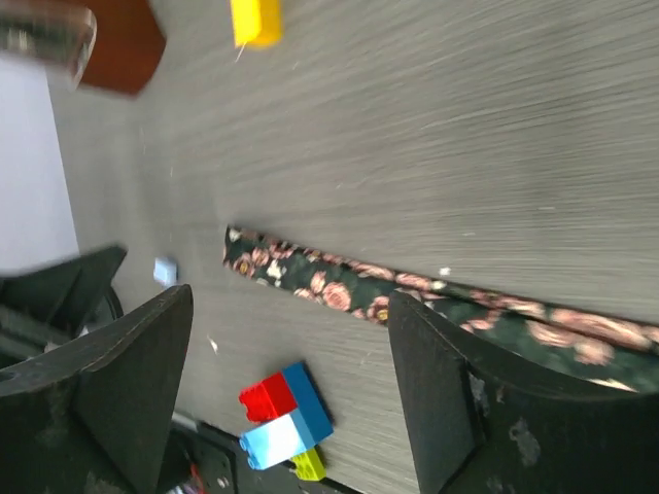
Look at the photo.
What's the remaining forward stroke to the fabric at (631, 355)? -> Around 1.4 centimeters forward.
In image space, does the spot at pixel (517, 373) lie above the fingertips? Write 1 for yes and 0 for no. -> 0.
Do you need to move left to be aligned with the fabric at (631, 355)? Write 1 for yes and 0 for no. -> 0
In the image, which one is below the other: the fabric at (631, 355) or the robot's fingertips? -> The fabric at (631, 355) appears below the robot's fingertips in the image.
